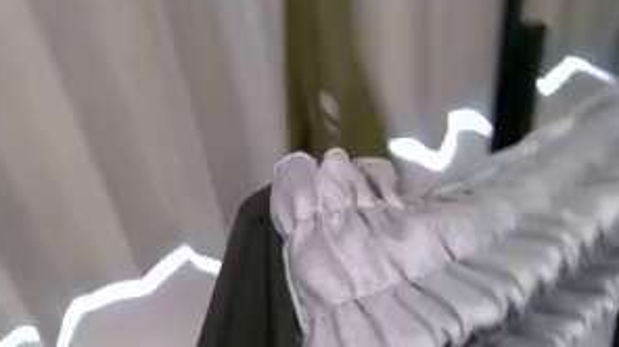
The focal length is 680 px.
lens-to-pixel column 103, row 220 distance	1.35 m
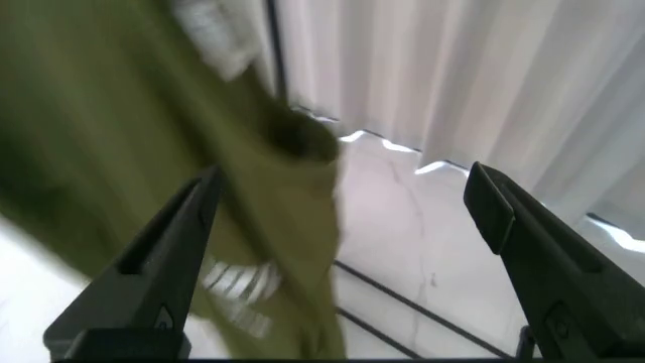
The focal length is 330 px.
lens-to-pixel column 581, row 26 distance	0.84 m
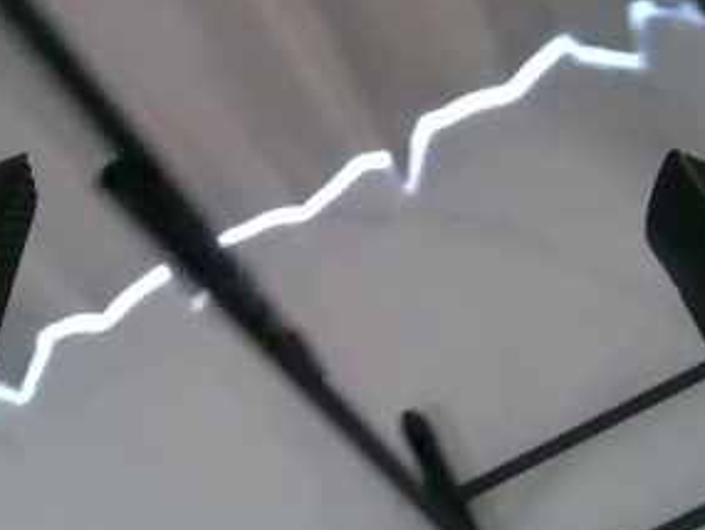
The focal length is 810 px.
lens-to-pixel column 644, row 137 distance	1.25 m
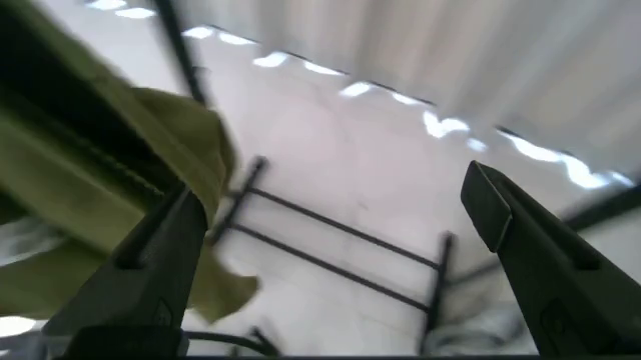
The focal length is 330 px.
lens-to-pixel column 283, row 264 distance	1.04 m
